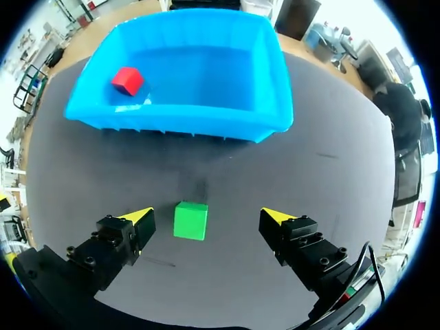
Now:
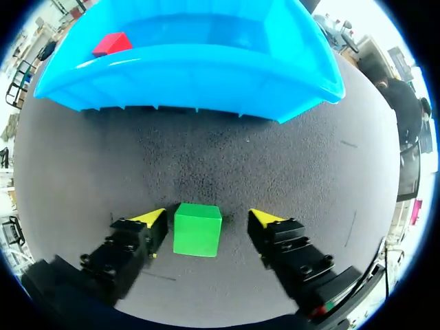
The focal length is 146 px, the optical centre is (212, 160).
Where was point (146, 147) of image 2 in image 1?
[156, 161]
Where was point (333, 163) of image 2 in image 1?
[310, 173]
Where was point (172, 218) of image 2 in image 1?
[173, 211]
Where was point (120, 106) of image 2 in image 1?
[136, 129]
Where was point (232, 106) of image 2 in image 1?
[217, 132]
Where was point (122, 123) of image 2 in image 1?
[137, 142]
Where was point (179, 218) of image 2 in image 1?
[178, 211]
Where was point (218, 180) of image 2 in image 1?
[209, 186]
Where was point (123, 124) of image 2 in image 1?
[138, 143]
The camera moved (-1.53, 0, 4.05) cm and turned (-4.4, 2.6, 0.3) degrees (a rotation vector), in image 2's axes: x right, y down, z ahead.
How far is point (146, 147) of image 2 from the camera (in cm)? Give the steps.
In image 1: (156, 161)
Lens distortion: too large to triangulate
Estimated depth ≈ 11.2 cm
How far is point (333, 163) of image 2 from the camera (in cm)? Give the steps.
In image 1: (310, 173)
Lens distortion: too large to triangulate
Estimated depth ≈ 11.7 cm
